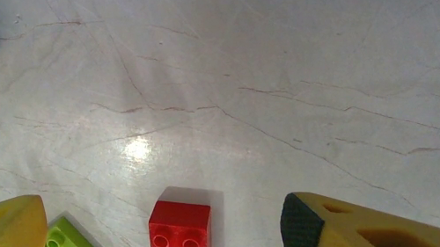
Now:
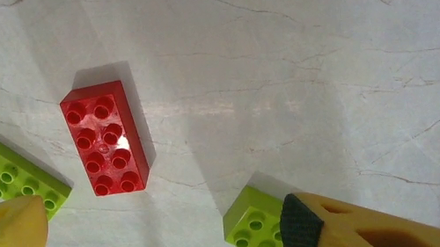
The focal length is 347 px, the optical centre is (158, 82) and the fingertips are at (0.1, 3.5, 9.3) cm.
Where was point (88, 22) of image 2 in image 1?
[194, 148]
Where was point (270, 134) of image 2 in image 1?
out of view
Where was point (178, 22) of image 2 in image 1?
[287, 173]
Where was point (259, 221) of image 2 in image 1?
out of view
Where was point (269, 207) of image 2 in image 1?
out of view
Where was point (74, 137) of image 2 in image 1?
out of view
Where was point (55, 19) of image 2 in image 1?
[162, 137]
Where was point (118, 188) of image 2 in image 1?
out of view
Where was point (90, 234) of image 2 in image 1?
out of view
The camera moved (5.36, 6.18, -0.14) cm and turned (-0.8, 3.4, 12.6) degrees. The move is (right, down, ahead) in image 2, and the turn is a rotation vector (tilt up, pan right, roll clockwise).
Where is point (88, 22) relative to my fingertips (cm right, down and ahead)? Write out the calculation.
Same point in image 1: (194, 148)
Lens distortion: small
With the camera's turn undone = (194, 148) rotated by (0.8, -3.4, -12.6) degrees = (186, 136)
Parallax in y = 136 - 22 = 114 px
Pixels from centre = 136 - 82 = 54 px
Depth = (focal length * move down - pixels from centre * move ahead) / parallax = (347 * 6.18 - 54 * (-0.14)) / 114 = (2144.46 - (-7.56)) / 114 = 2152.02 / 114 = 18.9 cm
Right of the camera = (x - centre x) * depth / focal length = (88 - 158) * 18.9 / 347 = -3.8 cm
Down from the camera = (y - centre y) * depth / focal length = (22 - 82) * 18.9 / 347 = -3.3 cm
From the fingertips = (right, down, depth) - fingertips = (-3.8, -3.3, 18.9) - (0.1, 3.5, 9.3) = (-3.9, -6.8, 9.6) cm
If I closed now, would that point be between the fingertips? no
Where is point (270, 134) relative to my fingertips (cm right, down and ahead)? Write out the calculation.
Same point in image 1: out of view, so can't triangulate
Estimated depth ≈ 20.1 cm
Right of the camera = (x - centre x) * depth / focal length = (270 - 158) * 20.1 / 347 = 6.5 cm
Down from the camera = (y - centre y) * depth / focal length = (134 - 82) * 20.1 / 347 = 3.0 cm
From the fingertips = (right, down, depth) - fingertips = (6.5, 3.0, 20.1) - (0.1, 3.5, 9.3) = (6.4, -0.5, 10.8) cm
If I closed now, would that point be between the fingertips? no
